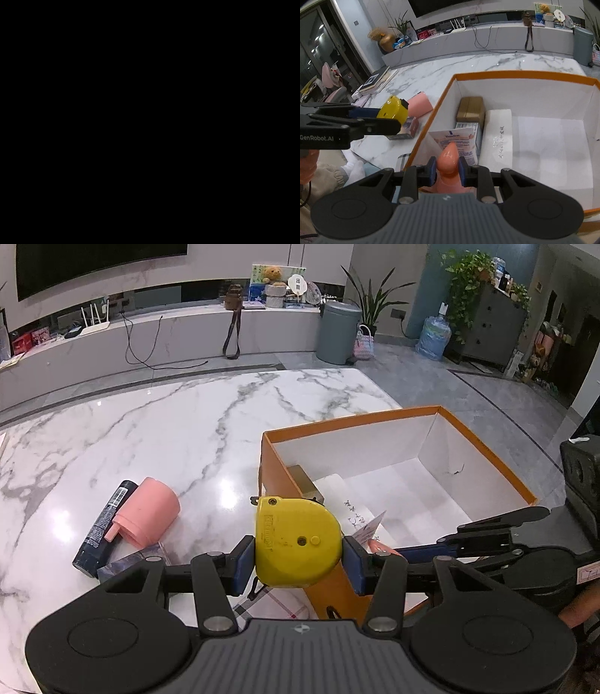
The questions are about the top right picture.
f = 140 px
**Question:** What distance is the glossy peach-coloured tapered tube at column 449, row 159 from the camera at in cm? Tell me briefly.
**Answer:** Estimated at 13cm.

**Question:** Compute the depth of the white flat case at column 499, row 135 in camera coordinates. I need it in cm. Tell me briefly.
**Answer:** Around 24cm.

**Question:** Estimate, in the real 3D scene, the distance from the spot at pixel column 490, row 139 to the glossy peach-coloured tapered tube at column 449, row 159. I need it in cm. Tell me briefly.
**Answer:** That's roughly 13cm.

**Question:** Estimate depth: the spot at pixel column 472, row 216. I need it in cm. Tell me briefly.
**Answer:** 4cm or so.

